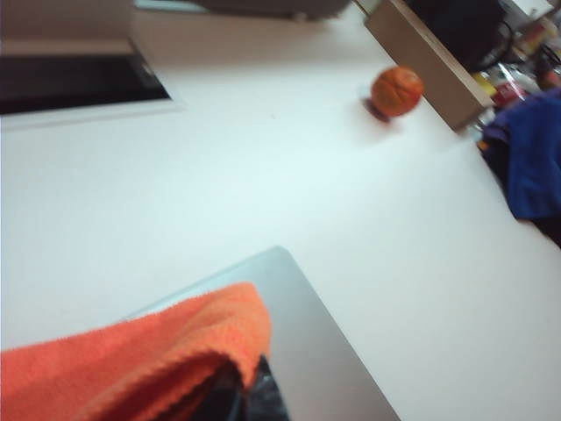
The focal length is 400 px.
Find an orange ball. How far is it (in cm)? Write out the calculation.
Pixel: (396, 91)
Endpoints: (379, 74), (413, 109)
Apparent span = √((413 - 379)² + (109 - 74)²) = 49 px
Actual span ≈ 7.3 cm
Depth = focal length · actual span / apparent span = 400 · 7.3 / 49 = 59.6 cm
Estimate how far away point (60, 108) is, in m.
0.34
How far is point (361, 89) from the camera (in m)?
0.65
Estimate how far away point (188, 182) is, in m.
0.37
